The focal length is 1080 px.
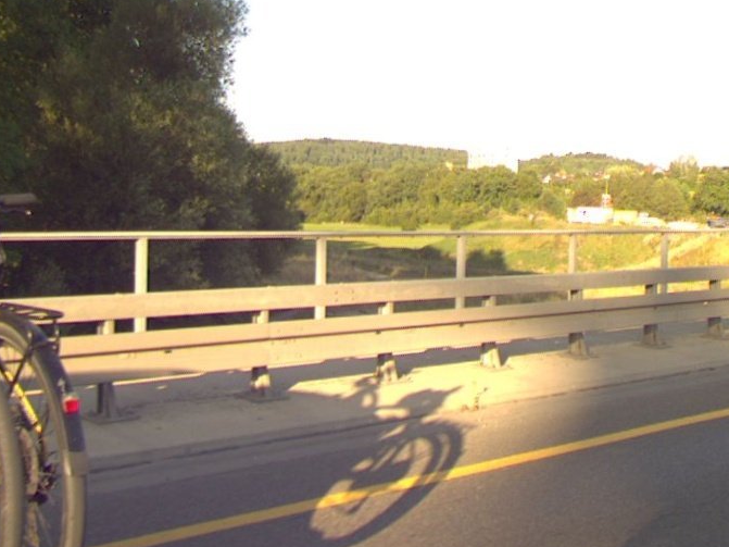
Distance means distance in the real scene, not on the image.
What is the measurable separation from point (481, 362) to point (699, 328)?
14.0 ft

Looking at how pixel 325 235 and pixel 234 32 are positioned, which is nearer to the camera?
pixel 325 235

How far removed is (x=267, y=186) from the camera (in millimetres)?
51920

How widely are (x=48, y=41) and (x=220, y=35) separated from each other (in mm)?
8641

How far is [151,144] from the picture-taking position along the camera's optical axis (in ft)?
119

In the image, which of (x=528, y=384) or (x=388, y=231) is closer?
(x=528, y=384)

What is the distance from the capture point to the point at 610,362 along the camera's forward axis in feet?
34.3

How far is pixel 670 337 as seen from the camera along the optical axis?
478 inches

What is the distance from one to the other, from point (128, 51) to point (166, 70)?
12.9ft

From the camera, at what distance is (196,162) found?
3723 centimetres

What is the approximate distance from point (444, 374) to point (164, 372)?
2889 millimetres

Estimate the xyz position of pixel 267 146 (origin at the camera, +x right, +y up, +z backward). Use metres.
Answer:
(-4.85, 6.06, -52.67)

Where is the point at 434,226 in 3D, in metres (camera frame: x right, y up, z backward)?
(0.71, 0.48, -11.34)

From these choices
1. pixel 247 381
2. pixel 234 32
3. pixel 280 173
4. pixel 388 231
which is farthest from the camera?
pixel 280 173

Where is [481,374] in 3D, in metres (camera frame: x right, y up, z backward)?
(0.99, -0.84, -9.45)

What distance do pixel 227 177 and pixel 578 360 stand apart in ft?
101

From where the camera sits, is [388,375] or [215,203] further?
[215,203]

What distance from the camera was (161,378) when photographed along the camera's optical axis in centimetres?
852

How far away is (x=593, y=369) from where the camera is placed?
10.0 meters

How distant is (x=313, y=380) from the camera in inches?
348

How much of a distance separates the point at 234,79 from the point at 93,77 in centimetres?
563

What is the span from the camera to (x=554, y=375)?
9642 mm

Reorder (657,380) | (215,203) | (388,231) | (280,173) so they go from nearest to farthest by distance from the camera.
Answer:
(657,380)
(388,231)
(215,203)
(280,173)
